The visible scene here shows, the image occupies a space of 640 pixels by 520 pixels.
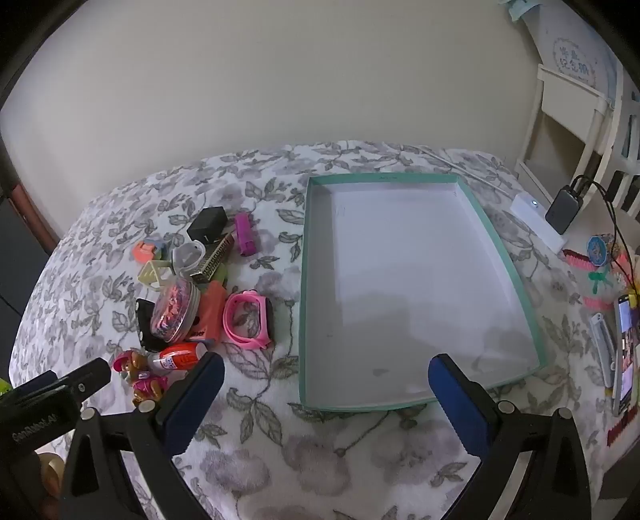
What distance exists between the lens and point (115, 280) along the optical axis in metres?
0.291

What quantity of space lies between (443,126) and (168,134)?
64.0 cm

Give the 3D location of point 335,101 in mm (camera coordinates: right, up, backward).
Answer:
(22, 357, -391)

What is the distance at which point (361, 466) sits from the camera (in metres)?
0.154

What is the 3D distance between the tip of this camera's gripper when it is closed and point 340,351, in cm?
8.6

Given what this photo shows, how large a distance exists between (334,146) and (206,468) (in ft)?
1.739

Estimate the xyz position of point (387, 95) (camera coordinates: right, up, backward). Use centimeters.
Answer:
(12.4, 36.5, -37.0)

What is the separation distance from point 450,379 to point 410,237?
22.3 centimetres

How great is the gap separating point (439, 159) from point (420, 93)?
0.482 feet

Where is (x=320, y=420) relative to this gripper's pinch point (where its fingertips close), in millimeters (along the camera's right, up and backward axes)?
(-5, -77, -50)

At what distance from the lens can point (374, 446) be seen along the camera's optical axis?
0.534 feet

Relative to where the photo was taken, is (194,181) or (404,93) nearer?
(404,93)

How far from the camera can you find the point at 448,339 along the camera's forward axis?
205 mm

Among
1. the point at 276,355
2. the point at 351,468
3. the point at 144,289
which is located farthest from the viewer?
the point at 144,289

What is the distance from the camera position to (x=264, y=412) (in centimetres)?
18.6

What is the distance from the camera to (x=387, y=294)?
239 millimetres

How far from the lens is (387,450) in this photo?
0.522 ft

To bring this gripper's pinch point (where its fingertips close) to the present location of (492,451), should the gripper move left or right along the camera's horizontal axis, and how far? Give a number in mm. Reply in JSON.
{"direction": "right", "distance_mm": 46}

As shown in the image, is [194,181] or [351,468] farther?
[194,181]

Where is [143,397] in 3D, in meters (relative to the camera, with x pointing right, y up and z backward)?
(-0.176, -0.113, -0.172)

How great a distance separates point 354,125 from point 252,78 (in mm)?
236

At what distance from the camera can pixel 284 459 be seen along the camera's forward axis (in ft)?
0.529

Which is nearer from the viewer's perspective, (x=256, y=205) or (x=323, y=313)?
(x=323, y=313)

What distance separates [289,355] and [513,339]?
8.85 inches

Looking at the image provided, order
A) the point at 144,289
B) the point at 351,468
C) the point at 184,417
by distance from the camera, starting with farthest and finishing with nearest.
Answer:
1. the point at 144,289
2. the point at 351,468
3. the point at 184,417

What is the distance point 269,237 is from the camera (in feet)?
0.992

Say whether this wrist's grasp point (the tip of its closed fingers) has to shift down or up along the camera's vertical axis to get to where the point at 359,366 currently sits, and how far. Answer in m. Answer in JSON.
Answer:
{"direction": "down", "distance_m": 0.036}
